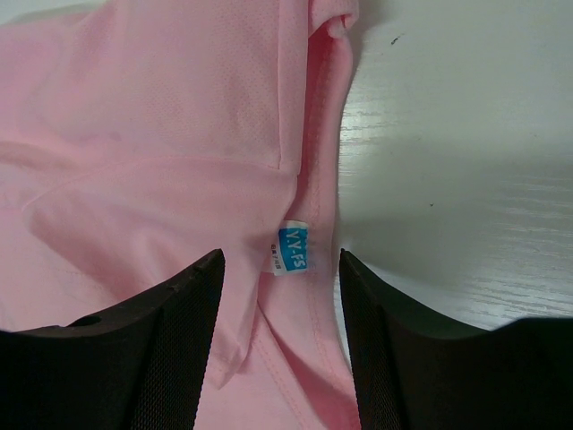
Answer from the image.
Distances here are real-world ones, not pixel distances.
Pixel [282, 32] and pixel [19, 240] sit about 0.244 m from each other.
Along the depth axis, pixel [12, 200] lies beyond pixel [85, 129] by 0.051 m.
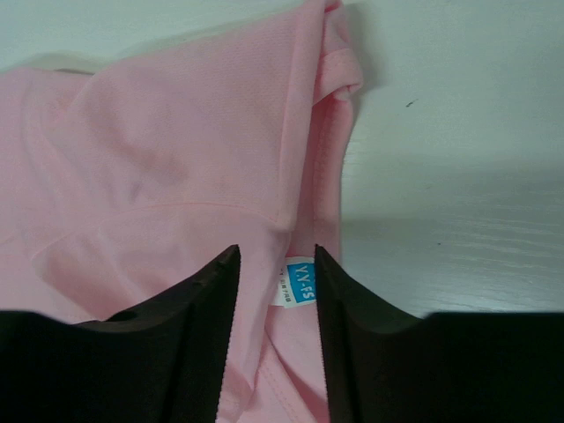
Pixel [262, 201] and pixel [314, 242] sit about 0.033 m from each other.
